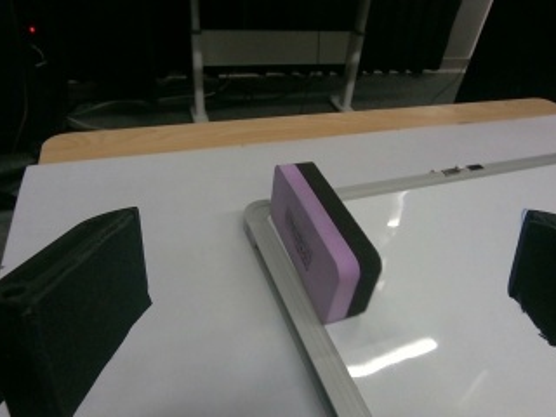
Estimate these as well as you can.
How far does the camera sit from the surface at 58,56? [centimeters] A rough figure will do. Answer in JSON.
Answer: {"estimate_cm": 163}
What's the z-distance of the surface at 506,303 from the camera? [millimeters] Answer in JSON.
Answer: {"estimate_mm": 252}
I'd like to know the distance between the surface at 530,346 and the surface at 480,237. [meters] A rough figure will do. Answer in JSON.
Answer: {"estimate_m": 0.10}
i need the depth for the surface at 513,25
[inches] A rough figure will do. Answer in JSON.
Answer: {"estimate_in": 46}
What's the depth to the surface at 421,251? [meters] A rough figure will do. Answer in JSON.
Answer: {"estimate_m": 0.29}
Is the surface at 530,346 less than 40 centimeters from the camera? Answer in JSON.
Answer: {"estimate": true}
